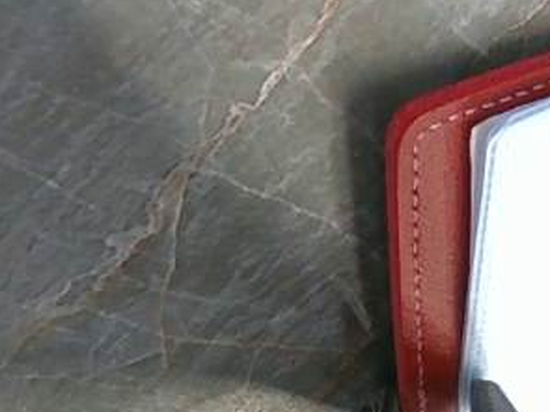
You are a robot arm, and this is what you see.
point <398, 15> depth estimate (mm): 104
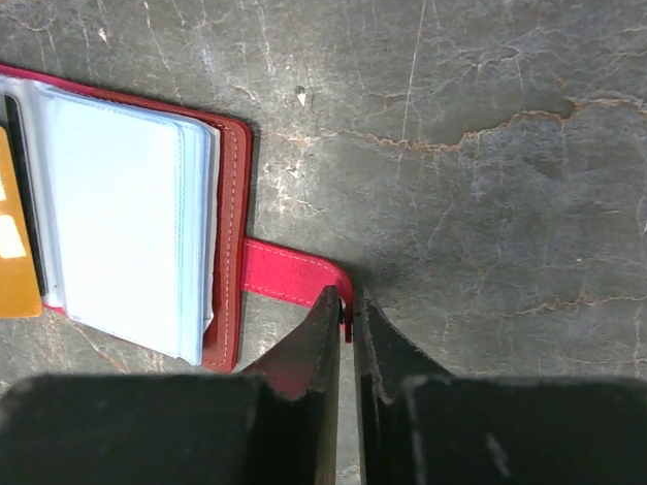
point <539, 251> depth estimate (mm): 131
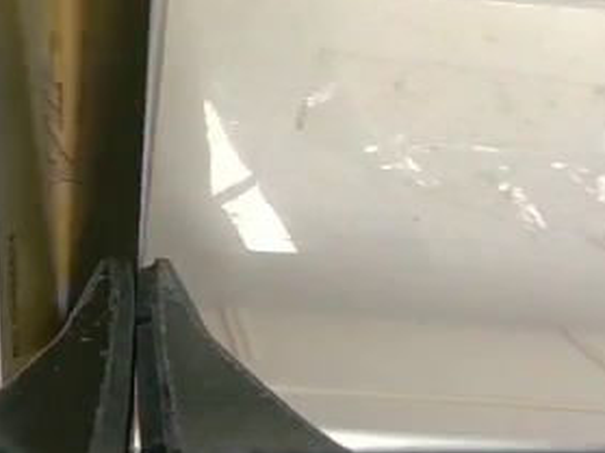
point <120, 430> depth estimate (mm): 82
